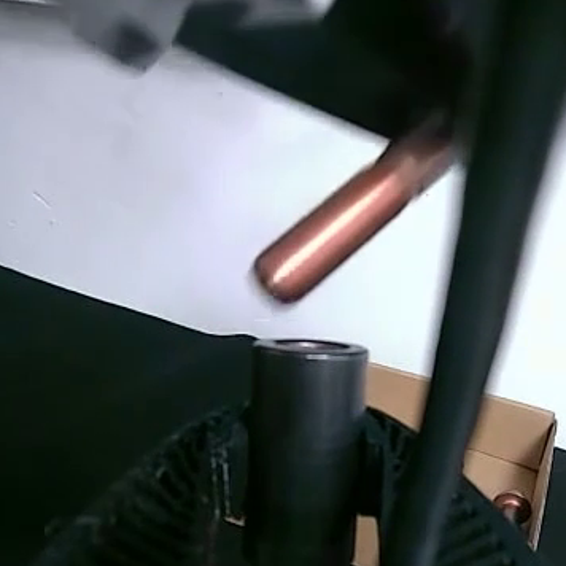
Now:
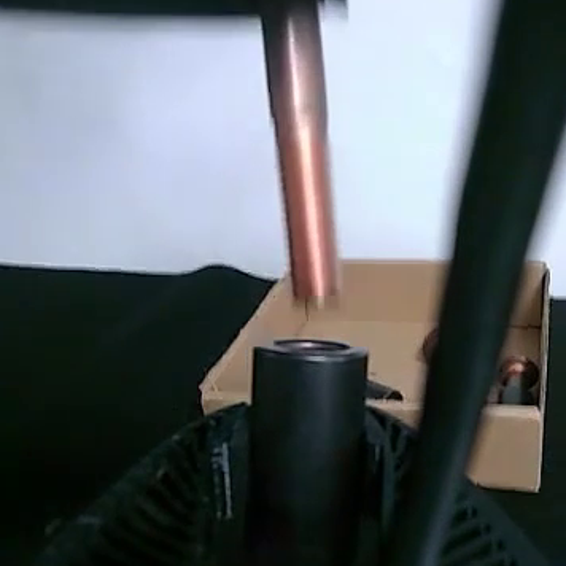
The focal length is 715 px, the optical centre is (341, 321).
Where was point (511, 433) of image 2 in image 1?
hidden
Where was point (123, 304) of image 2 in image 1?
[154, 349]
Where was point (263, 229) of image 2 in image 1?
[301, 314]
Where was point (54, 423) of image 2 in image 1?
[75, 444]
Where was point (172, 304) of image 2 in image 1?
[200, 360]
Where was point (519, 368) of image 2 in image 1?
[514, 502]
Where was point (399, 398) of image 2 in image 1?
hidden
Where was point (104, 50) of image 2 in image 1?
[207, 125]
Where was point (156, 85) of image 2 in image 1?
[244, 166]
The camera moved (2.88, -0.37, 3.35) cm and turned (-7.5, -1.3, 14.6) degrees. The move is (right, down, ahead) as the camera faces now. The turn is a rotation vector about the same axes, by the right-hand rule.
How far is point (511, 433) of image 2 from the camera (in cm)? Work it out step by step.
In image 1: hidden, so can't triangulate
Depth by eye ≈ 29.9 cm
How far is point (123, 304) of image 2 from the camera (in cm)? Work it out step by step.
In image 1: (154, 349)
Lens distortion: small
With the camera's turn undone = (154, 349) rotated by (7.5, 1.3, -14.6) degrees = (172, 300)
Disparity in x = 172 - 123 = 49 px
Pixels from centre = 172 - 341 = -169 px
Depth = (focal length · move right - pixels from centre · move ahead) / disparity = (715 · 2.88 - (-169) · 3.35) / 49 = (2059.2 - (-566.15)) / 49 = 2625.35 / 49 = 53.6 cm
